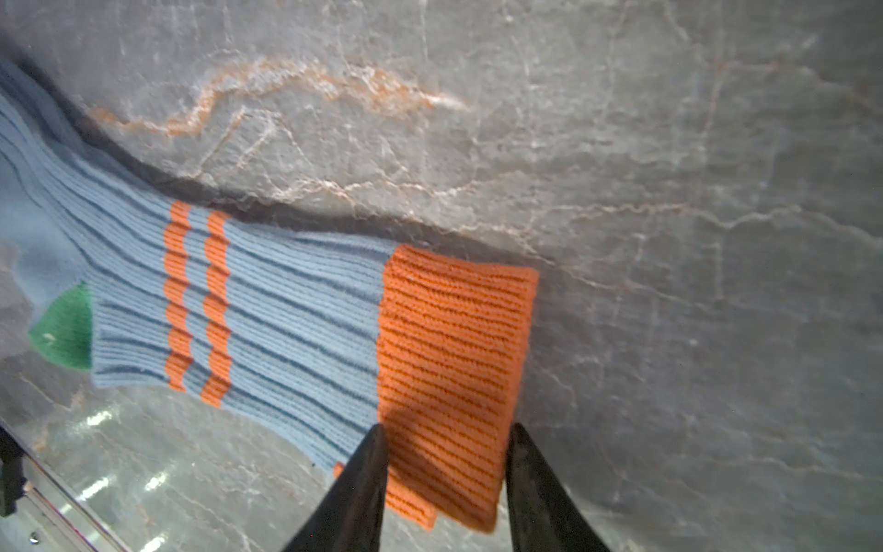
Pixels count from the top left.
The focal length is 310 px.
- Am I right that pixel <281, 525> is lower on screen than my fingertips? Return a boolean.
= True
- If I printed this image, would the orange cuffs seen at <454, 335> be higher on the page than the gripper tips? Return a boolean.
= True
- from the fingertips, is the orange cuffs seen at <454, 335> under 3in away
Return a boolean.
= True
